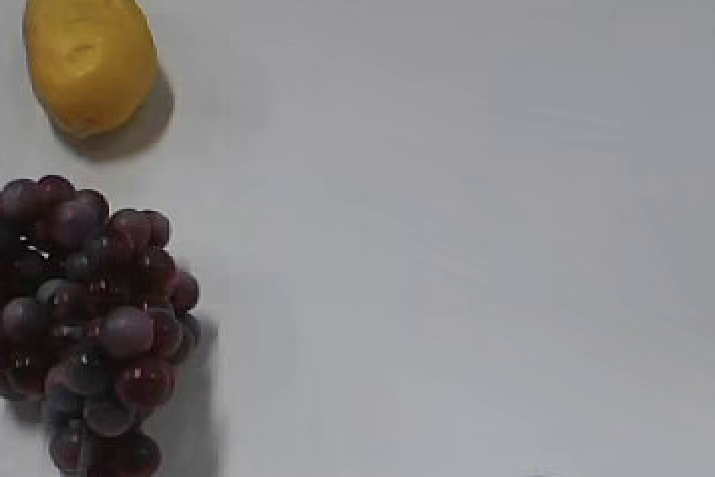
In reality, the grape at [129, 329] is 1.8 cm wide.
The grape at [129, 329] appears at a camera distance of 32.1 cm.
